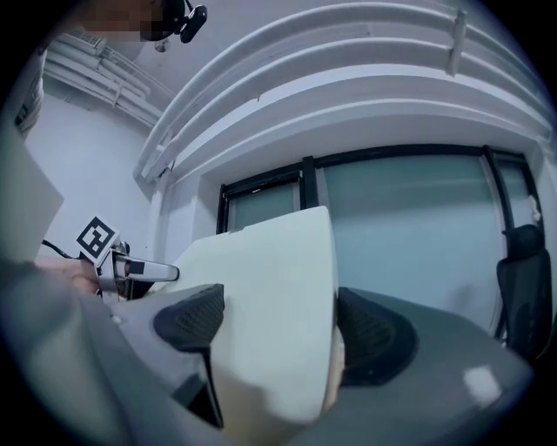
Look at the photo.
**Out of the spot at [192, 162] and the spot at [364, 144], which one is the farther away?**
the spot at [192, 162]

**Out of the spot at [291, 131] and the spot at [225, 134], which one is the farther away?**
the spot at [225, 134]

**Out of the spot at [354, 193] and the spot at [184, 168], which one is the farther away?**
the spot at [184, 168]

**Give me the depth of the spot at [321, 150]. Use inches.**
33.0 inches

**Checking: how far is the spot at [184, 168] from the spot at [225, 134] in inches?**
30.1 inches

